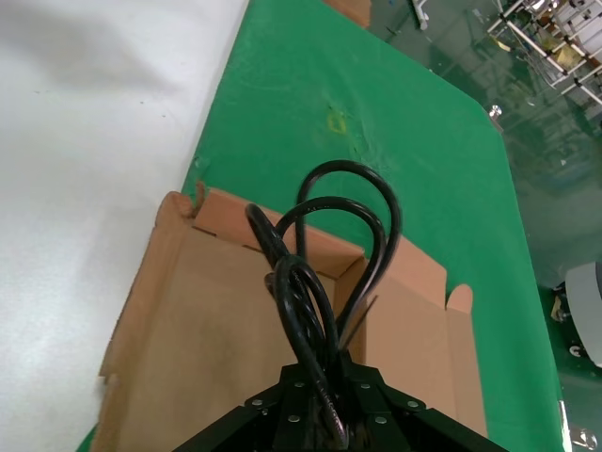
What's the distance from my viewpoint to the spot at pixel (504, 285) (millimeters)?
578mm
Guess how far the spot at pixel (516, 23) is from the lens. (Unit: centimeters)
390.5cm
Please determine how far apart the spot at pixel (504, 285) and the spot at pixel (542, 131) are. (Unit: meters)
3.298m
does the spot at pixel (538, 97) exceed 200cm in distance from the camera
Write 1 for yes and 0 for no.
1
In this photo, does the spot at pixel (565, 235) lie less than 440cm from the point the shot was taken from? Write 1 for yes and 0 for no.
1
